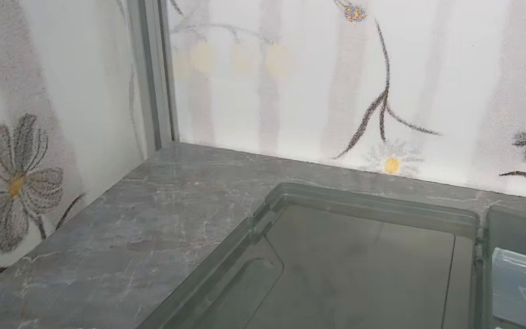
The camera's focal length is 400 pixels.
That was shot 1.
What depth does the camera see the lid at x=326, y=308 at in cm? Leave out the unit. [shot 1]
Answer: 28.1
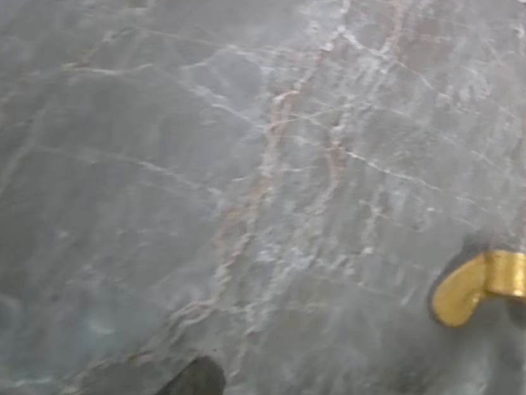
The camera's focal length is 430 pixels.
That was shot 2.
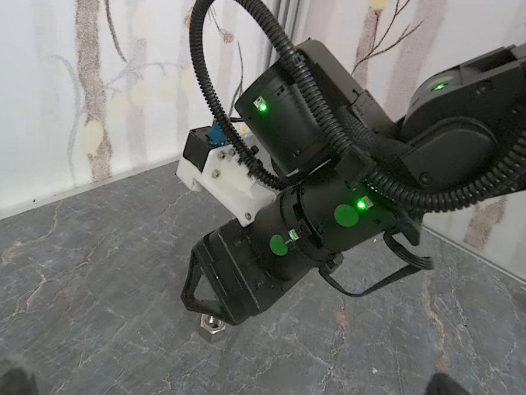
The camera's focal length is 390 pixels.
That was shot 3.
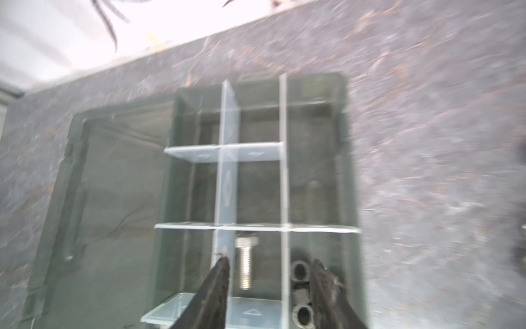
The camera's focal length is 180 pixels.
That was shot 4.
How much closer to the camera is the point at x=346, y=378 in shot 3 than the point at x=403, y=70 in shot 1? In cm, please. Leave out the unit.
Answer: 7.7
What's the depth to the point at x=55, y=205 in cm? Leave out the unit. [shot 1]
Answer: 40.5
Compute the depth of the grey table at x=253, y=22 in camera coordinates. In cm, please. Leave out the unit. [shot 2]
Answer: 13.6
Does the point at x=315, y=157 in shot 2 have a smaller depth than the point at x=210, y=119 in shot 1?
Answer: Yes.
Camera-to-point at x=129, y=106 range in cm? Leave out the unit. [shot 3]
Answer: 55.3
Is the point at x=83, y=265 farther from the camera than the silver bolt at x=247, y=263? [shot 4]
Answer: Yes.
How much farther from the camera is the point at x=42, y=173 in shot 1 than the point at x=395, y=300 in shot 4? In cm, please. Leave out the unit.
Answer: 21.3
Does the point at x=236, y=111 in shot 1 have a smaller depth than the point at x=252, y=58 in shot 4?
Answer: No.
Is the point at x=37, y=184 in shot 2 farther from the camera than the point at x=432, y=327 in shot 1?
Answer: No.
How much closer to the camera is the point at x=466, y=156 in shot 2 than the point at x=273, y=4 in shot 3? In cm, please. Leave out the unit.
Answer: 59.0
